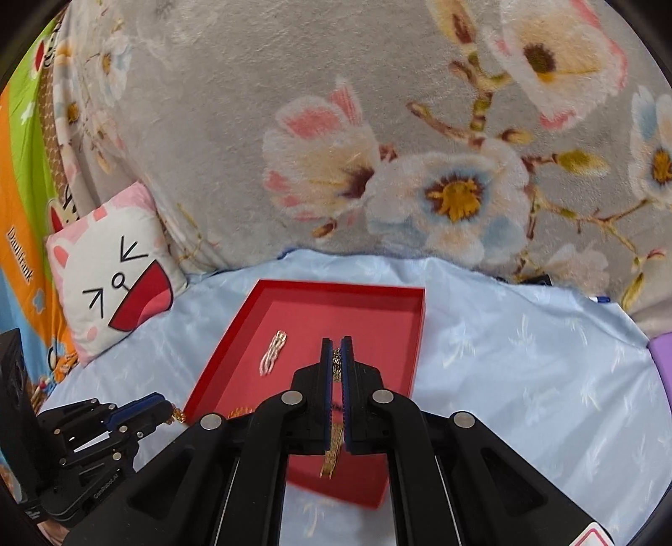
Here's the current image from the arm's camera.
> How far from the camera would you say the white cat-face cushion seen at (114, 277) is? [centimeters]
40.8 cm
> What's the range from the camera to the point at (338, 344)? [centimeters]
32.8 cm
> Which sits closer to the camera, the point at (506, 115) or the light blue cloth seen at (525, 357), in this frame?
the point at (506, 115)
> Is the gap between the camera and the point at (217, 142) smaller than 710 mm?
yes
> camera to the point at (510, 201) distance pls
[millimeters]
243 mm
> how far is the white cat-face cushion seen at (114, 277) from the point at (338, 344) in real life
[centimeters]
49.9 cm
